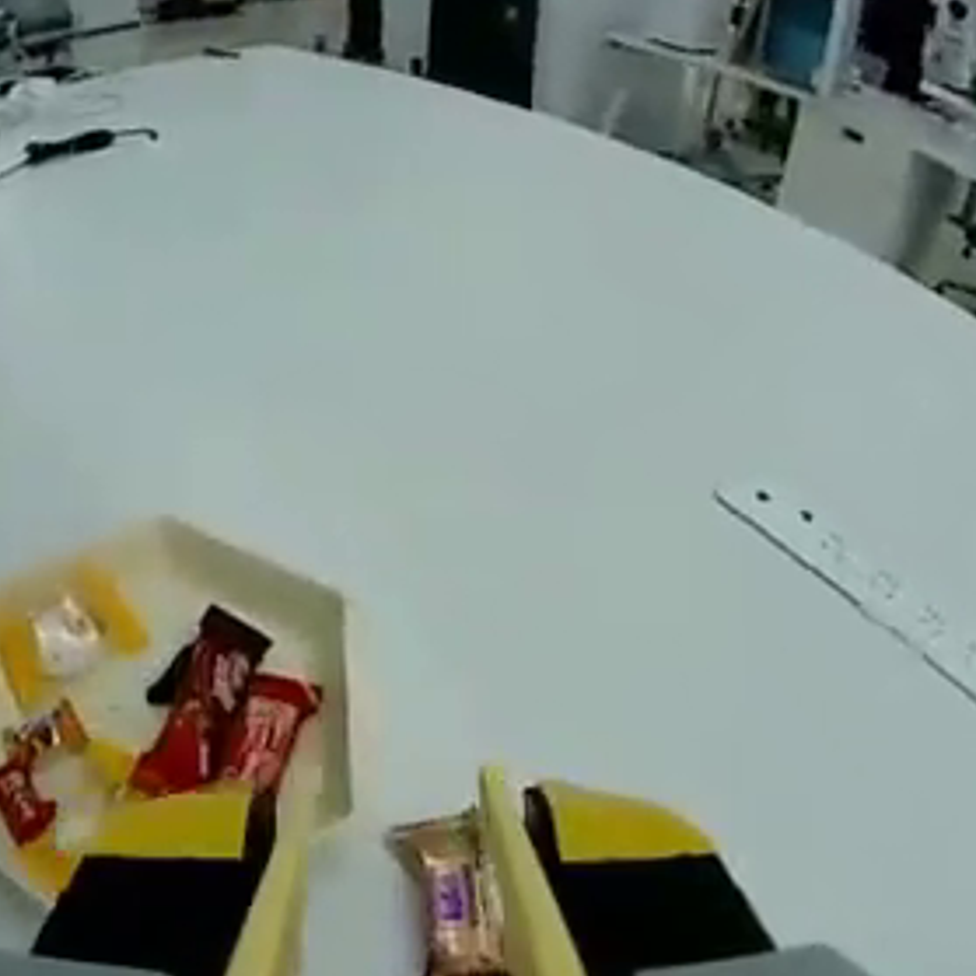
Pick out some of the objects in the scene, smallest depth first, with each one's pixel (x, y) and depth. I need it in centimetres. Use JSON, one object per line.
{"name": "red candy wrapper", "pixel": [257, 750], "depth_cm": 29.8}
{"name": "red candy wrapper", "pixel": [222, 662], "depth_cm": 32.2}

